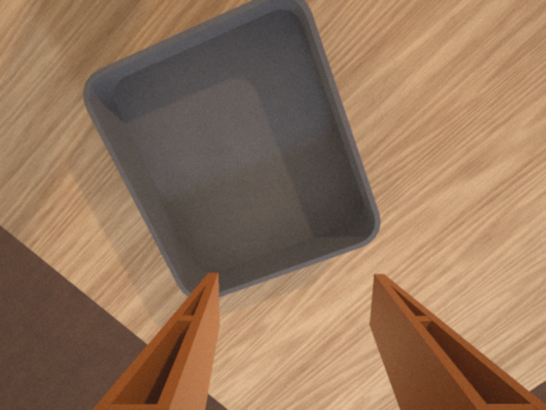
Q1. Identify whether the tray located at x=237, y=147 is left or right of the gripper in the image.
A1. Easy: left.

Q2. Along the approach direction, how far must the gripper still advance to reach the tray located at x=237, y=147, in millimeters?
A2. 141 millimeters forward.

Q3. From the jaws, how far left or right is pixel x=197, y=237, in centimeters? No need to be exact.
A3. Something like 6 centimeters left.

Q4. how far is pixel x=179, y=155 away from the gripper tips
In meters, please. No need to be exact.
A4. It's 0.16 meters.

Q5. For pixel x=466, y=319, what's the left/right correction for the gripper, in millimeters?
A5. 132 millimeters right, roughly.

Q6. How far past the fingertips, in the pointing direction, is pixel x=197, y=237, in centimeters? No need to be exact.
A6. Something like 14 centimeters.

